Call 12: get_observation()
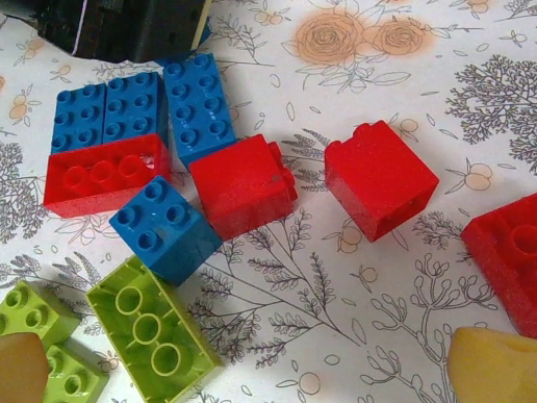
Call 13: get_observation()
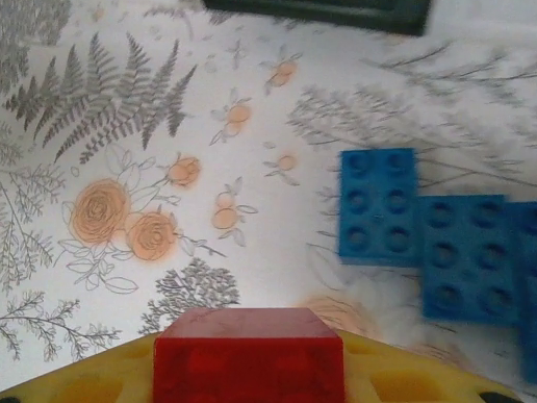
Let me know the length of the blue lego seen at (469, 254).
~0.047 m
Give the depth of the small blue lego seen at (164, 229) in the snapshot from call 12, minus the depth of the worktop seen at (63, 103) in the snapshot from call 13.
-0.106 m
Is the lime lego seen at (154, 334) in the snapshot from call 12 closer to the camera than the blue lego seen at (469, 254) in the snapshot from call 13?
no
